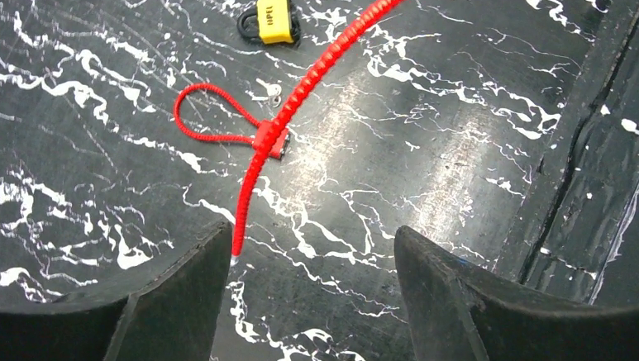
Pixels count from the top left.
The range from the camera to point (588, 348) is 2 in.
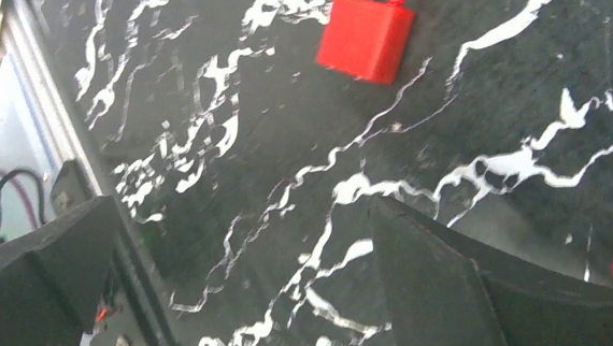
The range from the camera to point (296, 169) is 10 in.
